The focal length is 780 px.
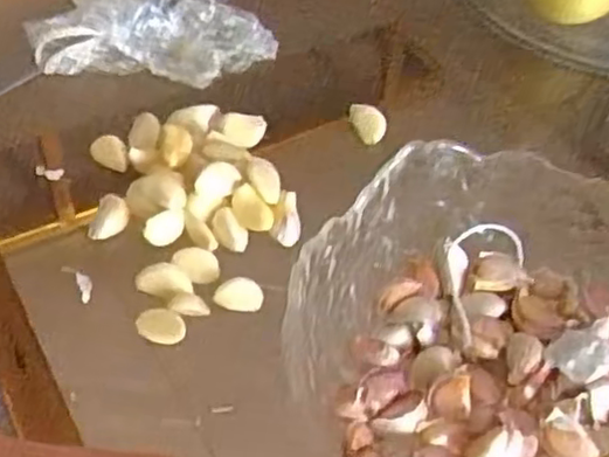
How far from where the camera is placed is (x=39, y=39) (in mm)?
486

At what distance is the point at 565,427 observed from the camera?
31.9cm

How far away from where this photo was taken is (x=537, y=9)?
539 mm

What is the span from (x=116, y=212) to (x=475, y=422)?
0.674 feet

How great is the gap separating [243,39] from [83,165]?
0.397m

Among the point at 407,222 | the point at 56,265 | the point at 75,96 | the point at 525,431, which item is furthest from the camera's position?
the point at 56,265

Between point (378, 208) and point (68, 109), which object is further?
point (68, 109)

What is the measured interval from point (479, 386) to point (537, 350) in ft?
0.096

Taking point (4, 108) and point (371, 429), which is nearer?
point (371, 429)

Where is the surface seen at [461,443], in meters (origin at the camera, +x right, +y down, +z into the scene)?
(0.065, 0.089, 0.330)

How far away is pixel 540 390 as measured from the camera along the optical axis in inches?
13.58

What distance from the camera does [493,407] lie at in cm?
33.7

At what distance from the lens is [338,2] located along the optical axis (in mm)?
827

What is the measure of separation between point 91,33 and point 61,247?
46.1 cm

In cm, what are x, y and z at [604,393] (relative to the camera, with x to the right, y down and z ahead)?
(12.4, 6.8, 33.4)

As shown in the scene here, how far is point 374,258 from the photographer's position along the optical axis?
37.3cm

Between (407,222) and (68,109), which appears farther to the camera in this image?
(68,109)

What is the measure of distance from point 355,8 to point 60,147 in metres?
0.352

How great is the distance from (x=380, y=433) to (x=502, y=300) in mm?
87

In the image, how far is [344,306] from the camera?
0.359 meters

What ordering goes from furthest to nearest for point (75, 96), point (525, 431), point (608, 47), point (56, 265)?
point (56, 265), point (75, 96), point (608, 47), point (525, 431)

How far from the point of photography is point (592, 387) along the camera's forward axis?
0.332 meters

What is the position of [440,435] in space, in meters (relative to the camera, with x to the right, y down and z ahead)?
(0.055, 0.085, 0.325)
